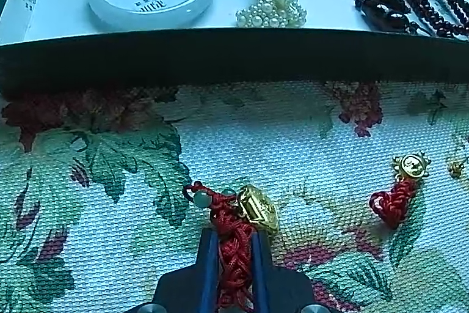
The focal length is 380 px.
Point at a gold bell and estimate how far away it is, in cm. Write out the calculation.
Position in the image: (257, 208)
Edges: (238, 192), (278, 225)
Size in the image = √((278 - 238)² + (225 - 192)²) = 52 px
Physical size ≈ 1.9 cm
Distance from the camera = focal length · physical size / size in the image = 380 · 1.9 / 52 = 13.9 cm
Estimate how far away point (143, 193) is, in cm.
14.0
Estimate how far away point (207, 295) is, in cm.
8.2
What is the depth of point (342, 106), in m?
0.17
